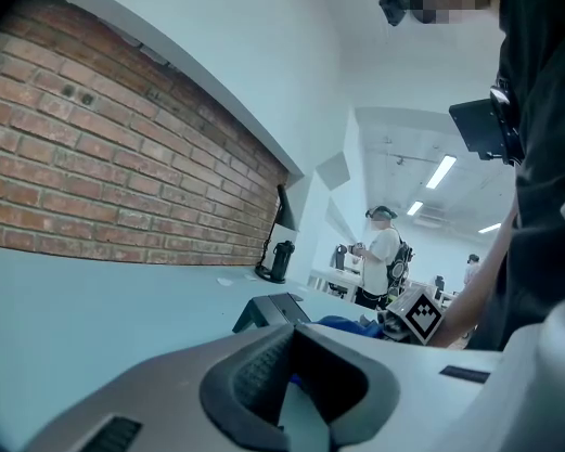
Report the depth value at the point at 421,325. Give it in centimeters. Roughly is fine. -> 16 cm.
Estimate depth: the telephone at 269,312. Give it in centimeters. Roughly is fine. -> 27 cm.
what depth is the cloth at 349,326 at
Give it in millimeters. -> 206 mm.
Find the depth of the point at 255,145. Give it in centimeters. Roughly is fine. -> 84 cm.
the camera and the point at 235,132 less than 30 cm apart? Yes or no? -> No.
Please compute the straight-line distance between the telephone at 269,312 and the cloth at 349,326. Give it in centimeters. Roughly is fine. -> 14 cm.
